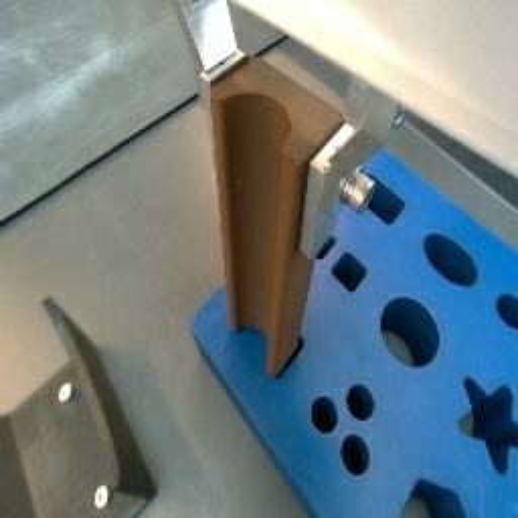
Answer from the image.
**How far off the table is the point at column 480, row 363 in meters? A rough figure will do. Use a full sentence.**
The point at column 480, row 363 is 0.05 m above the table.

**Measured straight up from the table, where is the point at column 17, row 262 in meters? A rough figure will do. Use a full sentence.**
Measured up from the table, the point at column 17, row 262 is at 0.00 m.

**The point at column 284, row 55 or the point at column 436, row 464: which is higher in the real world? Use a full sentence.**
The one that's higher is the point at column 436, row 464.

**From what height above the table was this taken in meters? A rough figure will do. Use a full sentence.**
The lens's height over the table is 0.28 m.

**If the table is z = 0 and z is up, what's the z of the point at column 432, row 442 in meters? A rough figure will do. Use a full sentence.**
The point at column 432, row 442 is 0.05 m above the table.

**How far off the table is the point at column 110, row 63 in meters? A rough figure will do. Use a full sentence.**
Measured up from the table, the point at column 110, row 63 is at 0.05 m.

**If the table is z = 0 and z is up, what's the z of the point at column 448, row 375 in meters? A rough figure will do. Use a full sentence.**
Measured up from the table, the point at column 448, row 375 is at 0.05 m.

